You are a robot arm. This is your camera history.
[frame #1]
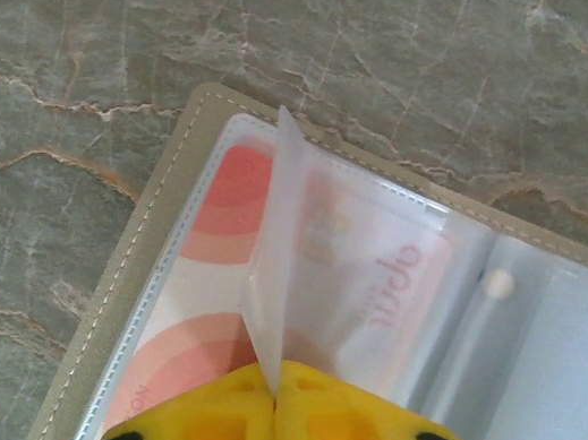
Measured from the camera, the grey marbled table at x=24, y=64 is 4 inches away.
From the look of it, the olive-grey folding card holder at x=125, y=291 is 4 inches from the camera.
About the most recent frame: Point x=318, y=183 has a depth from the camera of 4 inches.
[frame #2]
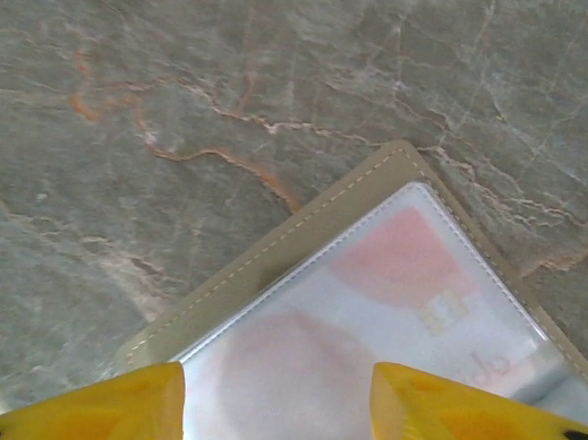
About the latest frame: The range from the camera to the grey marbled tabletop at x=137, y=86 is 6 inches.
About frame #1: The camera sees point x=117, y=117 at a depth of 4 inches.
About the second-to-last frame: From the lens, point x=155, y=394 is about 4 inches away.
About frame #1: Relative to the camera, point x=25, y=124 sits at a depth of 4 inches.
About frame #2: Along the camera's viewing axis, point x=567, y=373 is 4 inches out.
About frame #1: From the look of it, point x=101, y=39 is 4 inches from the camera.
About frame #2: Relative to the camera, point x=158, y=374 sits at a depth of 3 inches.
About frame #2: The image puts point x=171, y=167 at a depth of 5 inches.
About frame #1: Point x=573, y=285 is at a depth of 4 inches.
